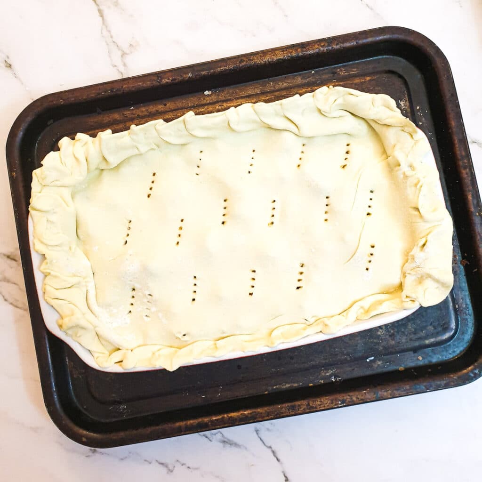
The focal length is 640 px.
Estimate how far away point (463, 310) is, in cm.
48.9
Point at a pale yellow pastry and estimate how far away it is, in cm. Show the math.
Location: (241, 228)
Opposite edges: (44, 261), (440, 197)
Size in pixels = sqrt((440 - 44)^2 + (261 - 197)^2) = 401 px
True size: about 30.0 cm
Distance = focal length * true size / size in pixels = 640 * 30.0 / 401 = 47.9 cm
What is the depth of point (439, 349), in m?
0.489
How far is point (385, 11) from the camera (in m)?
0.516
